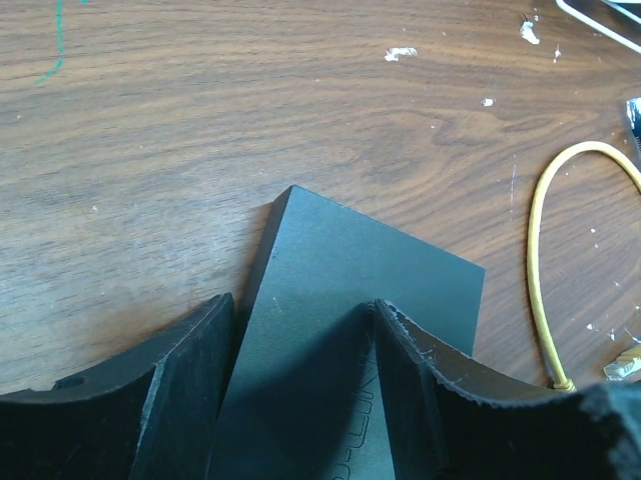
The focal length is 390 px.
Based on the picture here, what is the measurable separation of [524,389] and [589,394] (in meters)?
0.035

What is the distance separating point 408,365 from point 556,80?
27.8 centimetres

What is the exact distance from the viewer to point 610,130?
30.2 centimetres

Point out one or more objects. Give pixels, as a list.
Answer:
- yellow cable (536,261)

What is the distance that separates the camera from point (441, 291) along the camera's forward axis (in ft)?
0.543

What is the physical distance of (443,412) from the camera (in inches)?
2.65

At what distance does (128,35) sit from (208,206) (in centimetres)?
7.4

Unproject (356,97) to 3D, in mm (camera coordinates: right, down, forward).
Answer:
(15, -74, 197)

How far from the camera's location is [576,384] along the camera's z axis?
23.9 cm

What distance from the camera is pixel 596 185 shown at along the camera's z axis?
281 mm

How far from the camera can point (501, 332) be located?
217 millimetres

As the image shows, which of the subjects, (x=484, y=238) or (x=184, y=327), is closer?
(x=184, y=327)

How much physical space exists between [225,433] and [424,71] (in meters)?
0.206

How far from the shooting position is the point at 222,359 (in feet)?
0.409

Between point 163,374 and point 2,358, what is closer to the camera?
point 163,374

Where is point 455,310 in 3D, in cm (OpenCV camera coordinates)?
(5.5, 2.9, 16.7)

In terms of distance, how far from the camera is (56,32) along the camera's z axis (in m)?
0.141

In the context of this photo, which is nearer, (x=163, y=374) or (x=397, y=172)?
(x=163, y=374)
